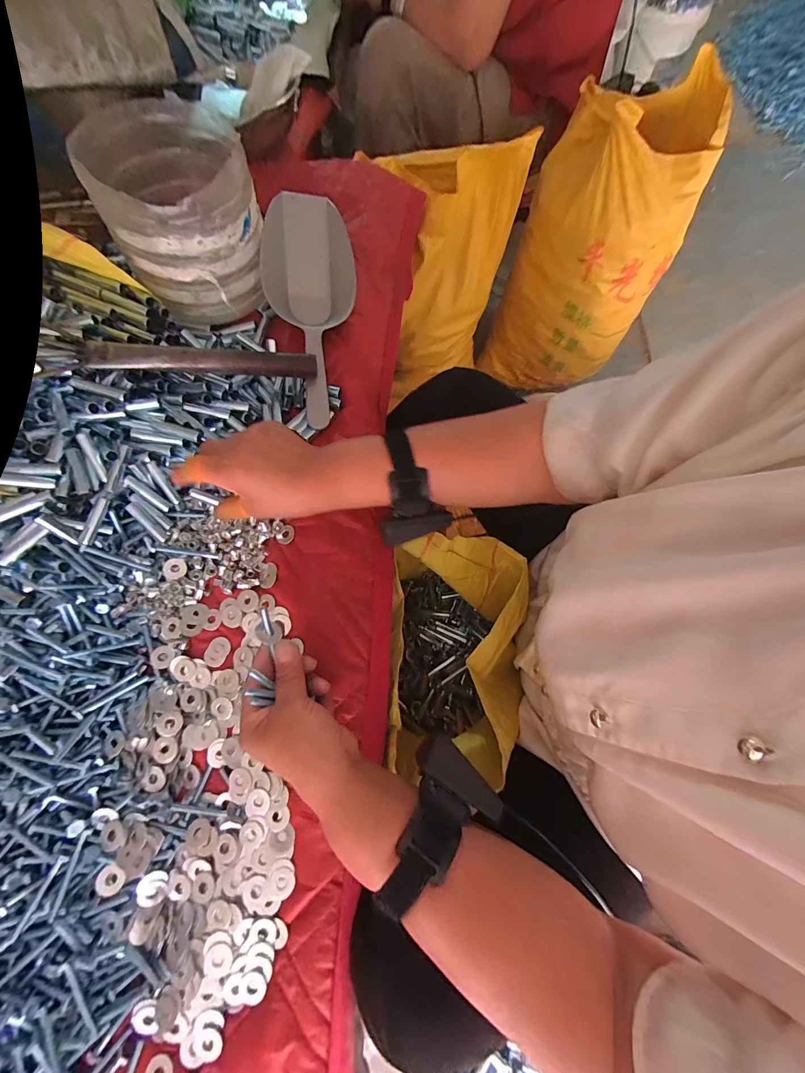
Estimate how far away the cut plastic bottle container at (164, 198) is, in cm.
42.5
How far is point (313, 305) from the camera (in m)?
0.44
